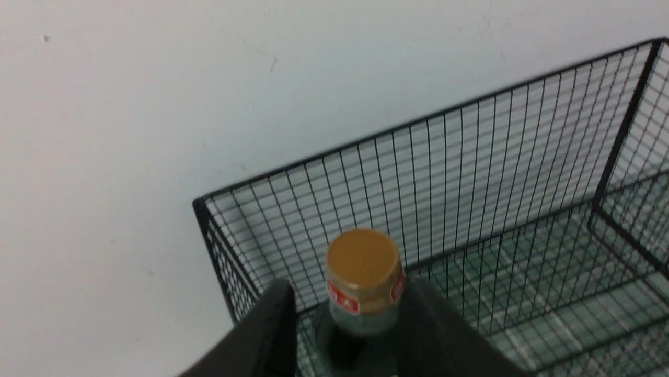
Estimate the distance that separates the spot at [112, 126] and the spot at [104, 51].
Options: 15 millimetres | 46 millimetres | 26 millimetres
46 millimetres
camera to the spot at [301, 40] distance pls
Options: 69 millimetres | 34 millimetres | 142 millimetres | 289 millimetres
289 millimetres
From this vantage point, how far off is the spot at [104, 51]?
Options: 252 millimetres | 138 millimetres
252 millimetres
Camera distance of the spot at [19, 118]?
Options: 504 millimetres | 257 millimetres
257 millimetres
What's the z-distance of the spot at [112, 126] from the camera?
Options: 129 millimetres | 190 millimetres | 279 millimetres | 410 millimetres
279 millimetres
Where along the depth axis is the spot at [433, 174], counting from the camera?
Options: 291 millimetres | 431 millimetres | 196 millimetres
431 millimetres
